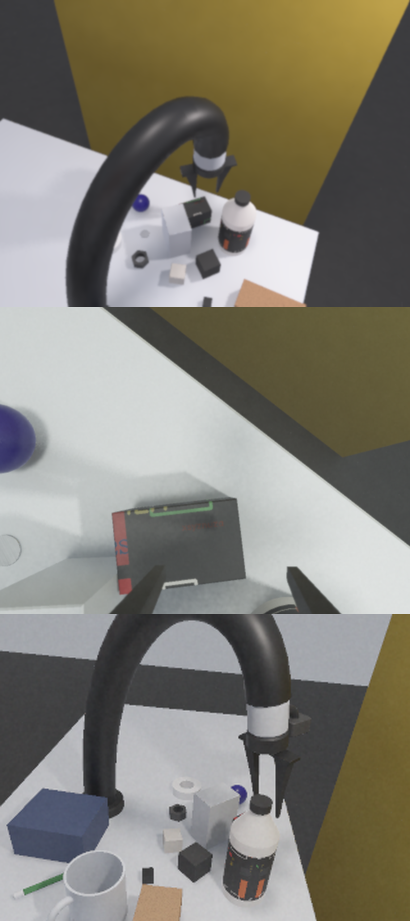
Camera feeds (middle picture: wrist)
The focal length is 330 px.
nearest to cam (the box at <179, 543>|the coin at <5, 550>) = box
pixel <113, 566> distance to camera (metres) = 0.190
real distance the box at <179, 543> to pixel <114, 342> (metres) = 0.149
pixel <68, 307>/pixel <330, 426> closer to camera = pixel <68, 307>
